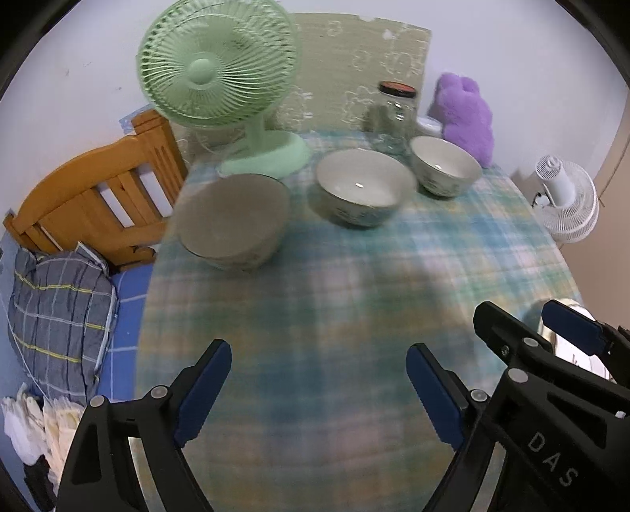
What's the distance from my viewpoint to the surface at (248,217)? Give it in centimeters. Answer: 27.0cm
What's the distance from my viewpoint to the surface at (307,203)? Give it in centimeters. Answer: 34.9cm
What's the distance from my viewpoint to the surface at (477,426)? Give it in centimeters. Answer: 4.9cm
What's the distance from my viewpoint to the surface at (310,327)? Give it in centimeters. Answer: 23.9cm
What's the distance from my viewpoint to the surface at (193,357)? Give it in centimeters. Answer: 21.8cm
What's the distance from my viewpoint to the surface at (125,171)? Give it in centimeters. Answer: 44.0cm
